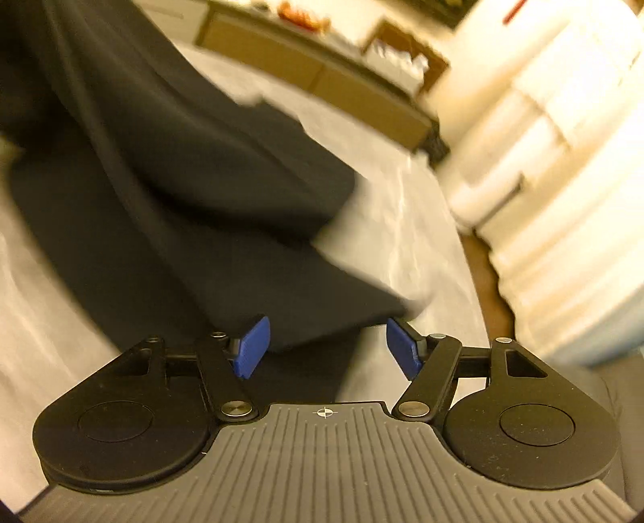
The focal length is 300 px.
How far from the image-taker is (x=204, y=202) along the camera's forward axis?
0.155 m

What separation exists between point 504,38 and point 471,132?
68.5 centimetres

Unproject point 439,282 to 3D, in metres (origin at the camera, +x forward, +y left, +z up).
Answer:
(0.315, -0.119, -0.027)

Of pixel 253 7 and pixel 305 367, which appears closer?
pixel 305 367

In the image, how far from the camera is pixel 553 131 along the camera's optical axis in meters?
1.204

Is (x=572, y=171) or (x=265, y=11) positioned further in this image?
(x=572, y=171)

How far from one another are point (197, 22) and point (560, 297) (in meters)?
2.207

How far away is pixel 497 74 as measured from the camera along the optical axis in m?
1.403

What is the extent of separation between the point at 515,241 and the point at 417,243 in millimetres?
1566

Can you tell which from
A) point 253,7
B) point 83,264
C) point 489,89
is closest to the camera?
point 83,264

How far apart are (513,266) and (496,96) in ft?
3.553

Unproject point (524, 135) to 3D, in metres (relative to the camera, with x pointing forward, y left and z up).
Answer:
(1.272, -1.035, 0.653)

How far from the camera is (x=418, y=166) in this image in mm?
520

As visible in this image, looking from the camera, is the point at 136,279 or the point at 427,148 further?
the point at 427,148

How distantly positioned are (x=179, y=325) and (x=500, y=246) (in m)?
1.885

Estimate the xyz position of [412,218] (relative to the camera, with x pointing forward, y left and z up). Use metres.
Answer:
(0.371, -0.104, 0.049)

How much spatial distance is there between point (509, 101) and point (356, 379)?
175.1 centimetres

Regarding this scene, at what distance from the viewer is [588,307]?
1.017 m

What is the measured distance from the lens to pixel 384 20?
1249 mm

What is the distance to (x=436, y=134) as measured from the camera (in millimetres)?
1574

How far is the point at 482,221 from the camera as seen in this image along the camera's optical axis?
68.86 inches

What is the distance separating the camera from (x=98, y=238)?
130 millimetres

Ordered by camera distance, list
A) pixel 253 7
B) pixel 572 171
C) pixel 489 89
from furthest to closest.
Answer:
pixel 489 89 → pixel 572 171 → pixel 253 7
